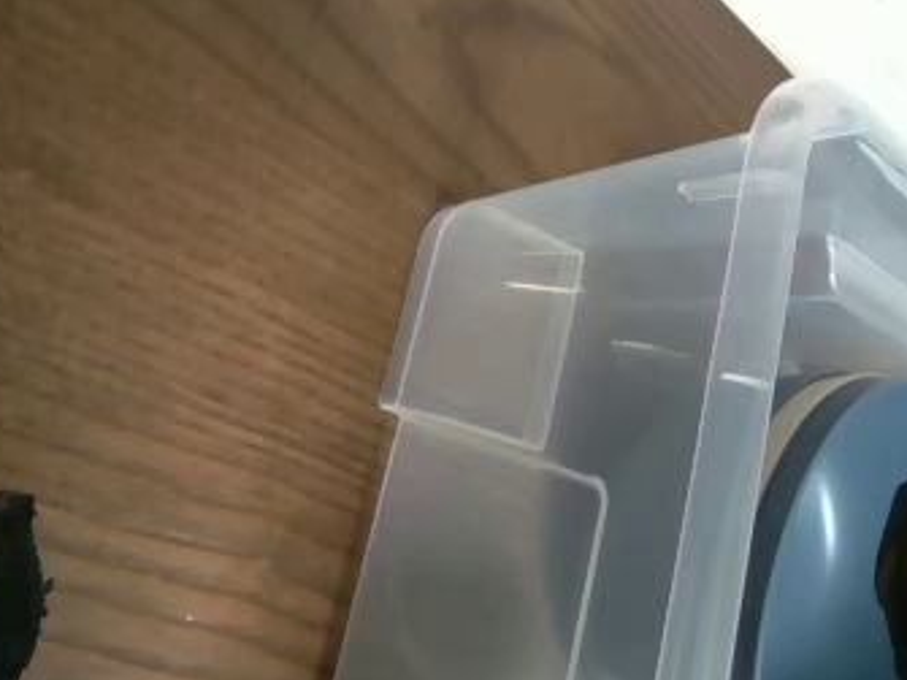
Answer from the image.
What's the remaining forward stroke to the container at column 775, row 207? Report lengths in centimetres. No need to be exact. 10
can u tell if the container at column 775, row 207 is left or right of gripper right
